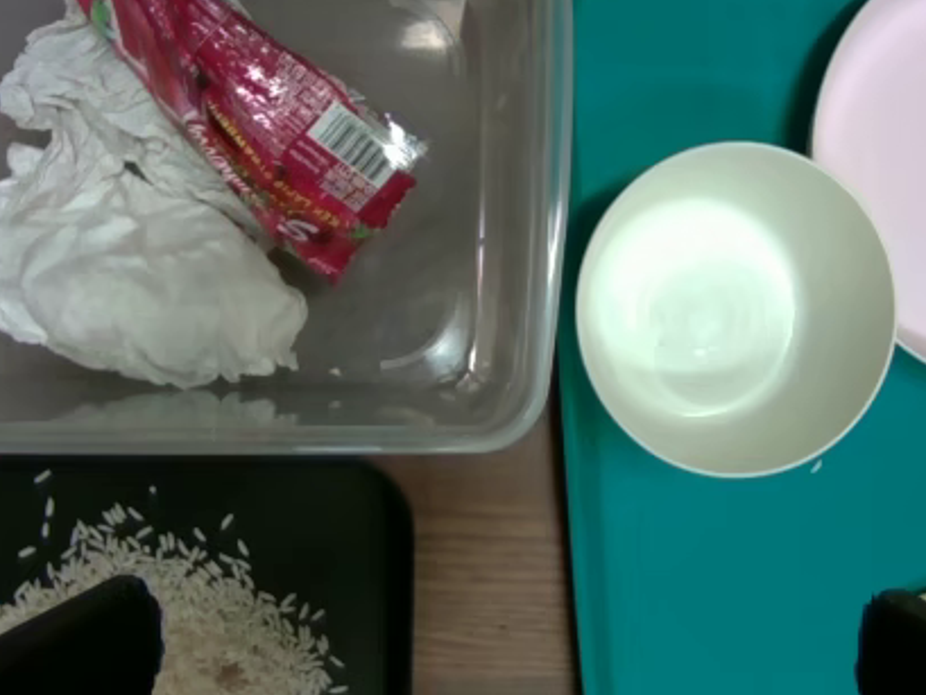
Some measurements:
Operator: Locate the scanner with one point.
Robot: Not in frame
Operator: What's the remaining forward stroke to the red wrapper at column 250, row 116? Answer in m. No need to be exact.
Robot: 0.19 m
